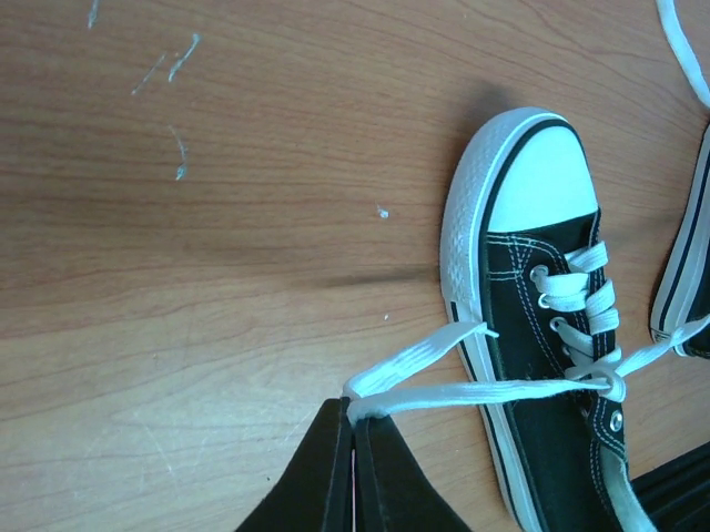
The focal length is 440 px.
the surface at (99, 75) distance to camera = 14.3 centimeters.
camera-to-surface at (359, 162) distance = 19.6 centimeters.
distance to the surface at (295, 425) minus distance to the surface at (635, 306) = -14.0 centimeters.
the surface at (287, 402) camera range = 18.8 centimeters.
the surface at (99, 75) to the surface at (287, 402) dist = 14.2 centimeters.
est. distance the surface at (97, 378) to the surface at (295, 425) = 8.2 centimeters.
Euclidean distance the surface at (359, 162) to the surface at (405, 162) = 2.6 centimeters.
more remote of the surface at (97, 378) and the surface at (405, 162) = The surface at (405, 162).
